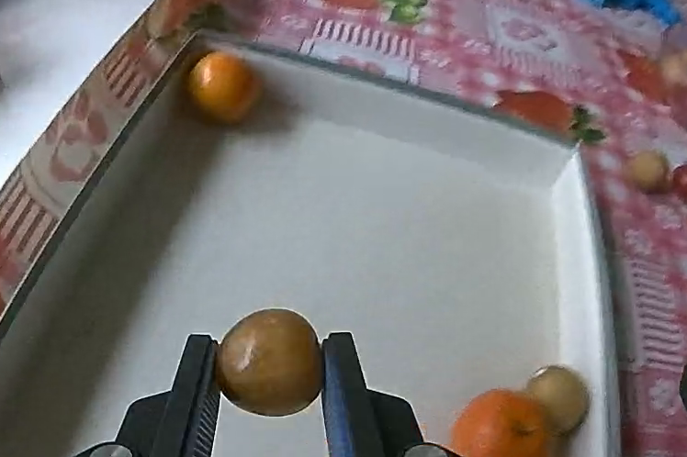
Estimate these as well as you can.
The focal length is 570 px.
Question: If I tell you to grab whichever is farther right in the image, which do you take, the orange located at <502, 429> or the round brownish-green fruit located at <267, 362>?
Answer: The orange.

Question: Does the left side of the frame lie nearer to the orange located at <502, 429> than the right side does?
Answer: No.

